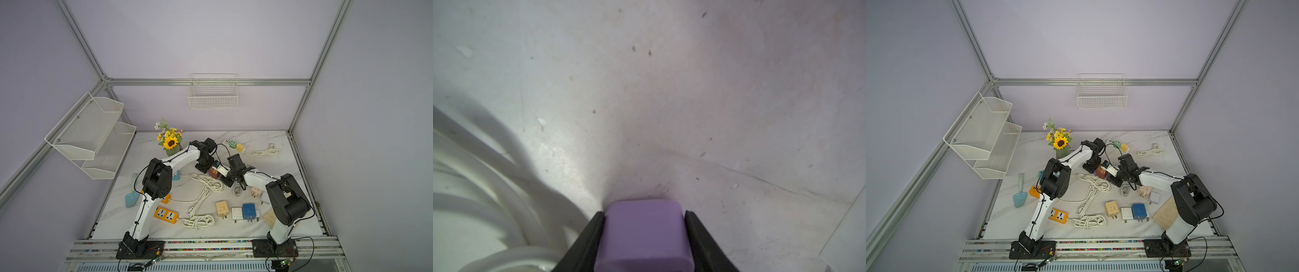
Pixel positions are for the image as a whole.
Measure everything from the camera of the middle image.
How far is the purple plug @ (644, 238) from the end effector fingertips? 1.9 cm
